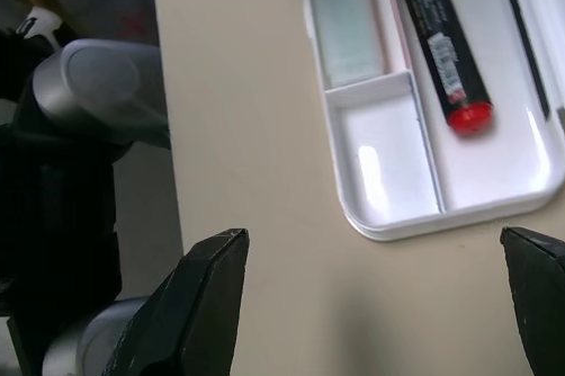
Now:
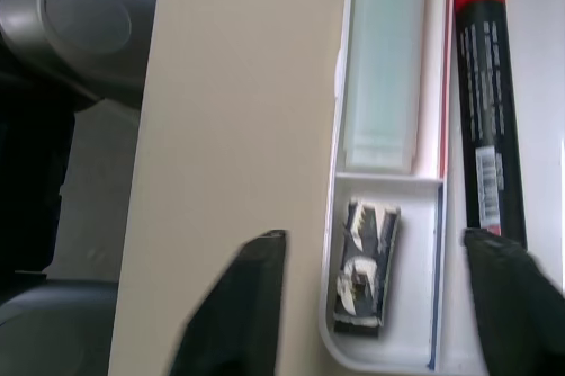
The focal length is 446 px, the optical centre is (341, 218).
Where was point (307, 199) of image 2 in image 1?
[310, 124]
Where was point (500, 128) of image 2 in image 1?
[443, 17]
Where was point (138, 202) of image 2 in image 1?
[180, 166]
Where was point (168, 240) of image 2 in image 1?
[209, 187]
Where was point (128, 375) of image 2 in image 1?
hidden
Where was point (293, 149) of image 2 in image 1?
[288, 90]
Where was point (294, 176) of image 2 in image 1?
[295, 110]
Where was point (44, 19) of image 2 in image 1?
[71, 86]
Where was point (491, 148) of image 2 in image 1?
[439, 33]
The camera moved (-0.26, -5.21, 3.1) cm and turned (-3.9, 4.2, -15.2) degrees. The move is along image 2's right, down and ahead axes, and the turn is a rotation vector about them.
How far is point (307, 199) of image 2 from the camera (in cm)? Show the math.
Match in image 1: (310, 124)
Lens distortion: small
Without the rotation = (310, 124) rotated by (3.9, -4.2, 15.2) degrees = (307, 82)
Disparity in y = 82 - 199 = -117 px
Pixels from centre = 82 - 218 = -136 px
Depth = (focal length * move down - pixels from centre * move ahead) / disparity = (446 * (-5.21) - (-136) * 3.1) / (-117) = (-2323.66 - (-421.6)) / (-117) = -1902.06 / (-117) = 16.3 cm
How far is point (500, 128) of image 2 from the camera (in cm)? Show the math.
Match in image 1: (443, 17)
Lens distortion: small
Without the rotation = (443, 17) rotated by (3.9, -4.2, 15.2) degrees = (466, 14)
Disparity in y = 14 - 128 = -114 px
Pixels from centre = 14 - 218 = -204 px
Depth = (focal length * move down - pixels from centre * move ahead) / disparity = (446 * (-5.21) - (-204) * 3.1) / (-114) = (-2323.66 - (-632.4)) / (-114) = -1691.26 / (-114) = 14.8 cm
